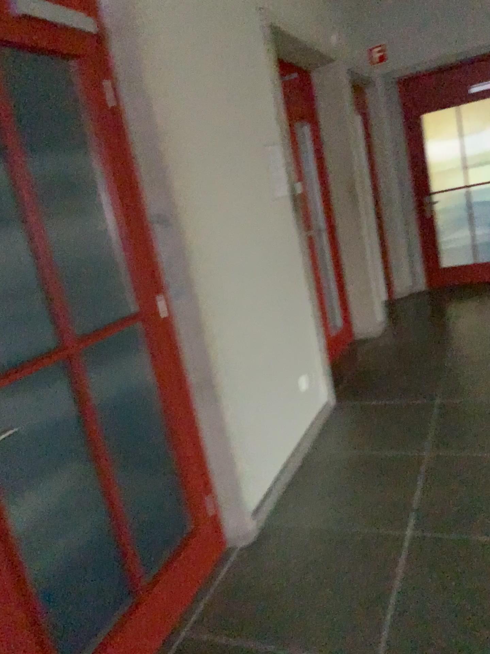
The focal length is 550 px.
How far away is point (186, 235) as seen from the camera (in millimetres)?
2236

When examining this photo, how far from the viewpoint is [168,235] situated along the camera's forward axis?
2.11m

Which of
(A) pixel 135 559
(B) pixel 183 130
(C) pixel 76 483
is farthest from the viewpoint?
(B) pixel 183 130

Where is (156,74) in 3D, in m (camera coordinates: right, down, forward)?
(-0.34, -0.95, 2.12)

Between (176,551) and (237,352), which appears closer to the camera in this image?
(176,551)

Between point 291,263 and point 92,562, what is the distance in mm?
2106

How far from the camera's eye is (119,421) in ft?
6.22

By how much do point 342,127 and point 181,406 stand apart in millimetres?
3423

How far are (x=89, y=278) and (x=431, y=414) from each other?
7.38 feet

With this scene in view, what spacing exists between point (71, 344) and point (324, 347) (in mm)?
2712

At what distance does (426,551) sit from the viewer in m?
2.09

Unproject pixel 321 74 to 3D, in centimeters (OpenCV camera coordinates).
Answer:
(65, -205, 456)

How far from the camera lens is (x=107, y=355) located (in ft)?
6.17

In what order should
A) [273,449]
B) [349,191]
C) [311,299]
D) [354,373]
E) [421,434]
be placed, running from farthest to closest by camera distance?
[349,191]
[354,373]
[311,299]
[421,434]
[273,449]

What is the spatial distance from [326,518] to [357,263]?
2.93 m

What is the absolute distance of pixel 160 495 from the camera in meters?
2.28

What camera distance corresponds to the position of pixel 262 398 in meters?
2.78

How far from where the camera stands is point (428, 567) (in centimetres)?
201

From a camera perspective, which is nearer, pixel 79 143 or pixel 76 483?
pixel 76 483

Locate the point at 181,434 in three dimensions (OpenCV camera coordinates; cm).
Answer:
(-25, 45, 217)

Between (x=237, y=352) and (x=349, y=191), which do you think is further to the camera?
(x=349, y=191)

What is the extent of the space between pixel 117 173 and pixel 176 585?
1.54 metres

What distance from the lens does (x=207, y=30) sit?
2590mm
